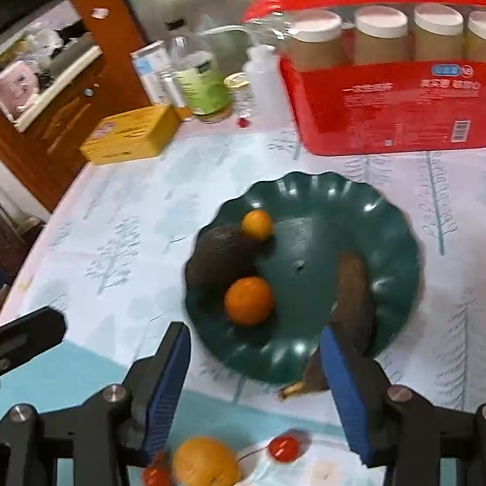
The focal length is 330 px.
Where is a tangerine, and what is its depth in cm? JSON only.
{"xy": [249, 301], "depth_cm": 30.1}
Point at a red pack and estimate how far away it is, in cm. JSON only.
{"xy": [384, 67], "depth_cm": 28.9}
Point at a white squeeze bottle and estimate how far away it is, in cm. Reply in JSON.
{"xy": [273, 111], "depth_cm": 48.5}
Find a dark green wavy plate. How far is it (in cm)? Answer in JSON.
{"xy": [321, 214], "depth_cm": 37.1}
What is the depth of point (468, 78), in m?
0.27
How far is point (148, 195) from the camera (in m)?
0.49
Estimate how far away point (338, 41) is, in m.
0.28
